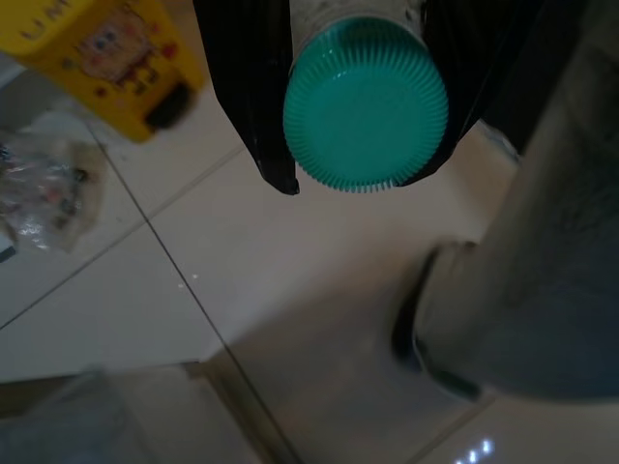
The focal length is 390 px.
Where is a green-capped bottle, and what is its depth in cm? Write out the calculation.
Pixel: (367, 101)
Edges: (284, 103), (448, 103)
Apparent size = 448 − 284 = 164 px
Real size ≈ 2.8 cm
Distance = focal length × real size / apparent size = 390 × 2.8 / 164 = 6.7 cm
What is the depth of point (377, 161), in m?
0.073
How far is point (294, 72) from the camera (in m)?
0.064
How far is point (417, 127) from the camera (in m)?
0.069
